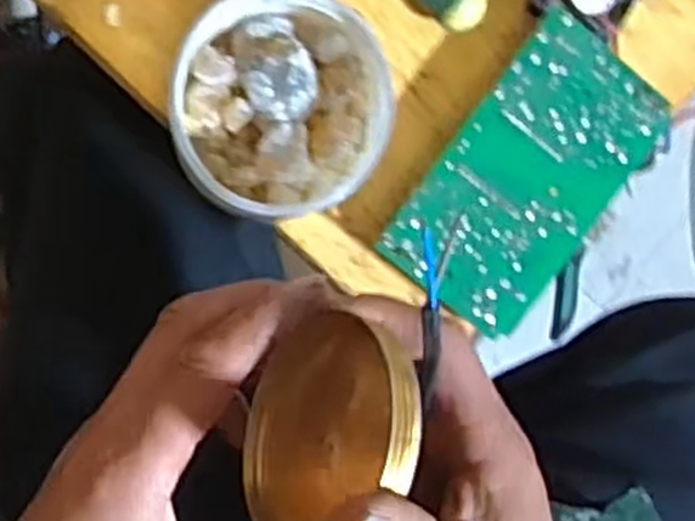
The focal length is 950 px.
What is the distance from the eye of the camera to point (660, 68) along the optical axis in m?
0.45

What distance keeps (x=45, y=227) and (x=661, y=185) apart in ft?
2.27

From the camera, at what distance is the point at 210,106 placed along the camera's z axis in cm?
39.6

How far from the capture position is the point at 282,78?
0.38 metres

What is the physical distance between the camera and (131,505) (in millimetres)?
292

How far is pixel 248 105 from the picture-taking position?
39.4 centimetres

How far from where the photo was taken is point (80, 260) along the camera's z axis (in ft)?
1.79

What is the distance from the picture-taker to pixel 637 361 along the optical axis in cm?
65.4

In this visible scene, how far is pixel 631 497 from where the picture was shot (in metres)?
0.60

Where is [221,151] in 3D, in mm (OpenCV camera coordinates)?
(-54, -44, 404)

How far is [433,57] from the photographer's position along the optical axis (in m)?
0.43

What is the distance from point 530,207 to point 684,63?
109 mm

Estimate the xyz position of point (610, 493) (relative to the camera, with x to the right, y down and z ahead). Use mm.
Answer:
(163, 147, 594)

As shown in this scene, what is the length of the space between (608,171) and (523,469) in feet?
0.51

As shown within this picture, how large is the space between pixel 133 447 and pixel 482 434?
0.12m

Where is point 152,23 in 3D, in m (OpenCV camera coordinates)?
(-0.083, -0.098, 0.412)
